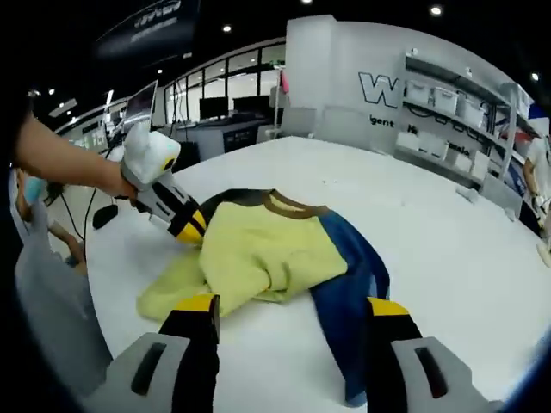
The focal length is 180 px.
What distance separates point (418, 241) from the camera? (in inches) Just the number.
11.6
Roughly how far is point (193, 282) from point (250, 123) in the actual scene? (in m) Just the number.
2.399
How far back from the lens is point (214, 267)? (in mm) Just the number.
190
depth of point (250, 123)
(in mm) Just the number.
2179
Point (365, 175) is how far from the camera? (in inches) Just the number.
22.4
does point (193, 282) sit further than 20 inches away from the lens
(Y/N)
N.
